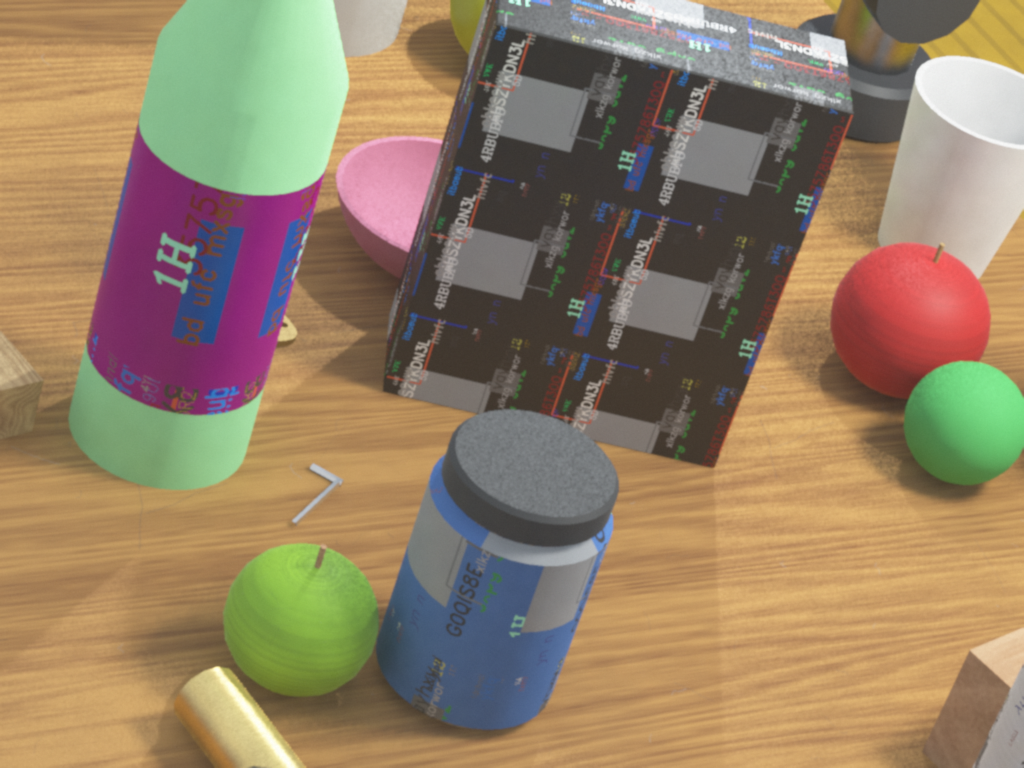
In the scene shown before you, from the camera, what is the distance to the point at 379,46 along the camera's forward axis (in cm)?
163.7

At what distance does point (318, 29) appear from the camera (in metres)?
1.208

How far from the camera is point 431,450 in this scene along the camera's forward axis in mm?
1382

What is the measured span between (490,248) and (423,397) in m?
0.085

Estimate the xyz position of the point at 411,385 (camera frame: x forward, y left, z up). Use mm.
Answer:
(1403, 44, -1)

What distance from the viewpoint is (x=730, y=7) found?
178.2cm

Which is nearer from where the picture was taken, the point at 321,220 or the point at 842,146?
the point at 321,220

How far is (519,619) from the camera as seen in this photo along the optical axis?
1204mm

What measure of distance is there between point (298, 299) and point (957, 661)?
13.32 inches

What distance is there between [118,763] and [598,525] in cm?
19.9

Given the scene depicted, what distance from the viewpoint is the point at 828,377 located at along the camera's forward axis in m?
1.511

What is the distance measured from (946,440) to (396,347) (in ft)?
0.833

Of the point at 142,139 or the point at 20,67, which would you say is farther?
the point at 20,67

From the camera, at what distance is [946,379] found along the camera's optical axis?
1442mm

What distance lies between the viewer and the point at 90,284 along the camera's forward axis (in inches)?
55.55

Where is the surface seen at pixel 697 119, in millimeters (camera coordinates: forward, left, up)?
(1320, -77, 110)

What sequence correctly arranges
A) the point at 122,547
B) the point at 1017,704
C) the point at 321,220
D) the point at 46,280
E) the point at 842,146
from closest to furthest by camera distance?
the point at 1017,704
the point at 122,547
the point at 46,280
the point at 321,220
the point at 842,146
